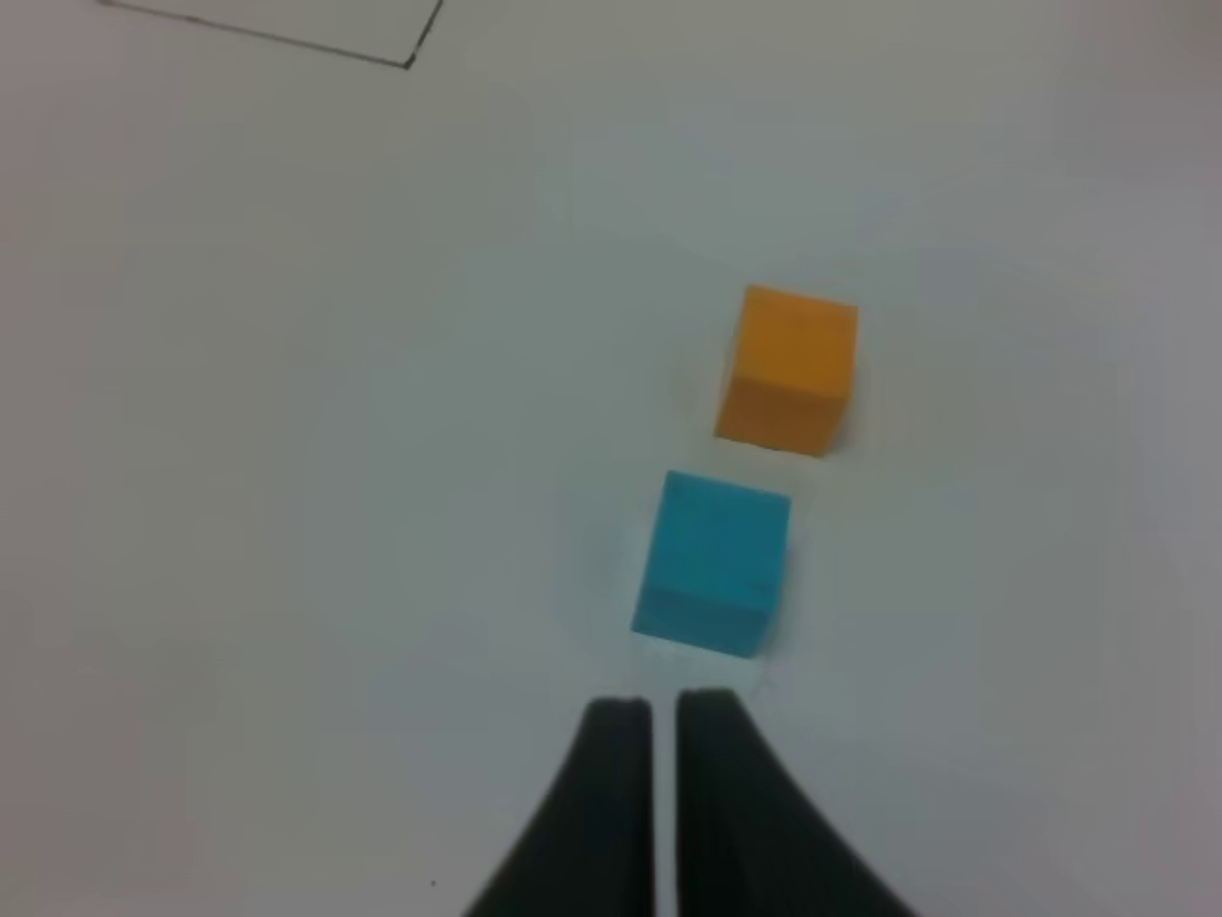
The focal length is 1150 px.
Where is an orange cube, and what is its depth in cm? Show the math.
Position in the image: (787, 369)
Endpoints: (775, 450), (808, 297)
Size in pixels = √((808 − 775)² + (450 − 297)²) = 157 px
Physical size ≈ 5.5 cm
Depth = focal length × physical size ÷ size in pixels = 1150 × 5.5 ÷ 157 = 40.3 cm
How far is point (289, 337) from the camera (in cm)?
42.1
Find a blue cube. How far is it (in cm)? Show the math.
Position in the image: (711, 554)
Endpoints: (698, 646), (734, 486)
Size in pixels = √((734 − 698)² + (646 − 486)²) = 164 px
Physical size ≈ 5.2 cm
Depth = focal length × physical size ÷ size in pixels = 1150 × 5.2 ÷ 164 = 36.5 cm
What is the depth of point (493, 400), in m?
0.414
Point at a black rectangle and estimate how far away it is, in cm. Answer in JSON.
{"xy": [411, 58], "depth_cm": 51.3}
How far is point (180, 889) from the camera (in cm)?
31.3
